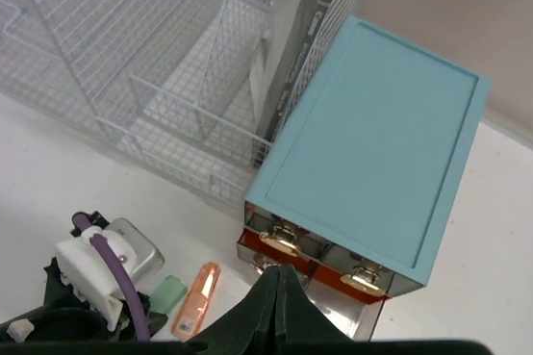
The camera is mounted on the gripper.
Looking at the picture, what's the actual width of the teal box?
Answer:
Approx. 161 mm.
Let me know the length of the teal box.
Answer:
Approx. 240 mm.
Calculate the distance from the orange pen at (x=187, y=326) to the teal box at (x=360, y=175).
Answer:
Approx. 234 mm.
